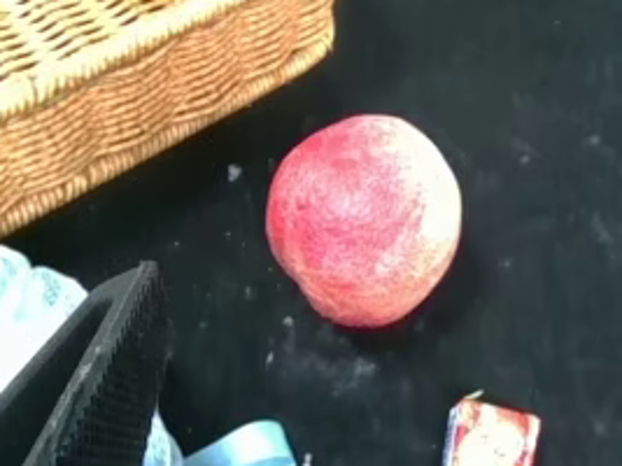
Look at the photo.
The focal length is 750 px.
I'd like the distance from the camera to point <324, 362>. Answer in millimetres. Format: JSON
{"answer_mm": 276}
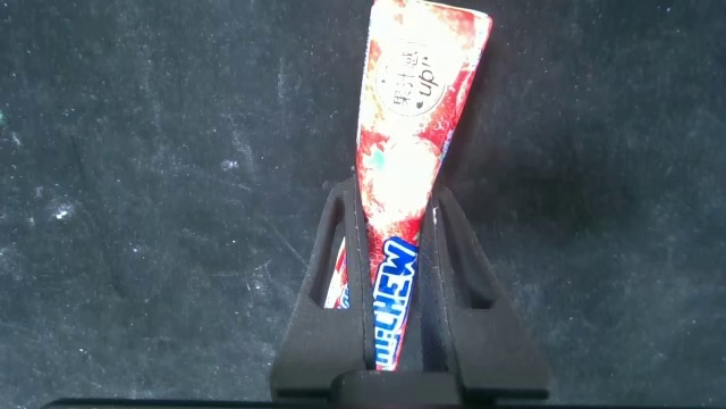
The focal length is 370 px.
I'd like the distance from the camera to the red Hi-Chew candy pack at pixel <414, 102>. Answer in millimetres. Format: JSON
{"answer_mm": 93}
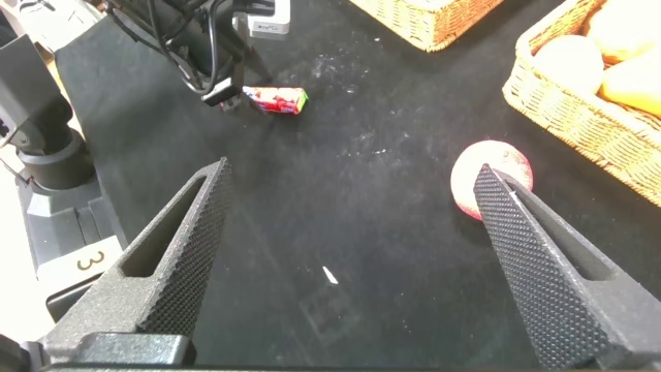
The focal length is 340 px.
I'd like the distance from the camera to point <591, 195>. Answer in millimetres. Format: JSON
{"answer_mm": 314}
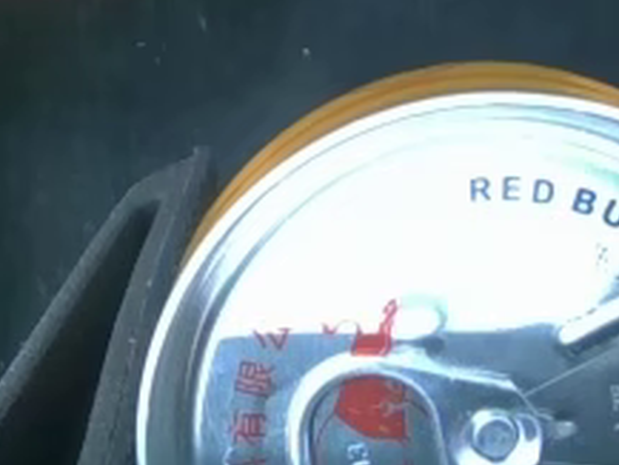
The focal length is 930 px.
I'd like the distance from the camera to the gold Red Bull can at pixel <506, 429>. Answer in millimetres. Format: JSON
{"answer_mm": 80}
